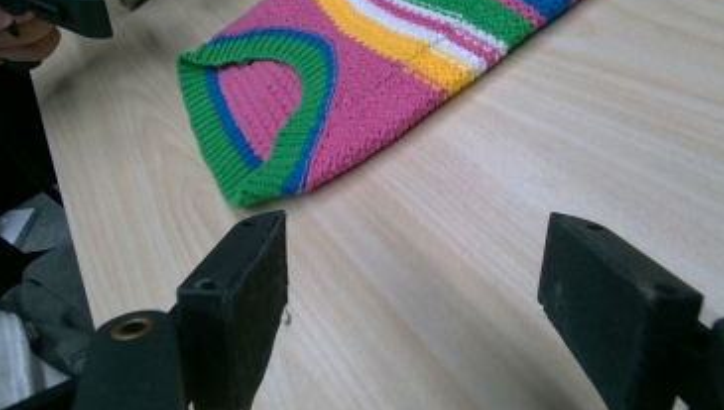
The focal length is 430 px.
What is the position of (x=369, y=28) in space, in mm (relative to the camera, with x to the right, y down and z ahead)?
(4, -88, 215)

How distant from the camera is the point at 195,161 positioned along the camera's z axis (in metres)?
0.231

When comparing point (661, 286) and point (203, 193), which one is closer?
point (661, 286)

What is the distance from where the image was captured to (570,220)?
0.089 meters

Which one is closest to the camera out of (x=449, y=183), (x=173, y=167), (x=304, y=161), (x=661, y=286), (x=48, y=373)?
(x=661, y=286)

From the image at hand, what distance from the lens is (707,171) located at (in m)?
0.124

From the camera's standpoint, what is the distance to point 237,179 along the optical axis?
7.86 inches

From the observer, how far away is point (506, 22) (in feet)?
0.579

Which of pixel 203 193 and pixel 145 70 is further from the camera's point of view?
pixel 145 70

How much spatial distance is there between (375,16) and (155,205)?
0.148m

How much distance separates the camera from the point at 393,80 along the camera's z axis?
187 millimetres

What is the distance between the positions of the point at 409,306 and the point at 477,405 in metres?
0.036

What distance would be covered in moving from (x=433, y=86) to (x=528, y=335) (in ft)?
0.338

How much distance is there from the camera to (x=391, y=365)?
5.27 inches

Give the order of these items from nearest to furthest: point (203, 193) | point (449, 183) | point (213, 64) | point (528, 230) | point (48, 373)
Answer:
point (528, 230), point (449, 183), point (203, 193), point (213, 64), point (48, 373)

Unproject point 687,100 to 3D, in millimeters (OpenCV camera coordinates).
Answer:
(106, -34, 137)

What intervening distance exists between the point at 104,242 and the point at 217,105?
0.094 m

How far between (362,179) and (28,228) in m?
1.881

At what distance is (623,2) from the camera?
16.8cm

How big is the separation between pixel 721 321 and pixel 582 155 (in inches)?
3.57

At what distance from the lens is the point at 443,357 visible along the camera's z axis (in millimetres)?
128

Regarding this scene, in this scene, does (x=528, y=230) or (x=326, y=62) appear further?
(x=326, y=62)

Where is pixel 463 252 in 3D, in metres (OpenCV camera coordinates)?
(0.034, 0.016, 0.143)
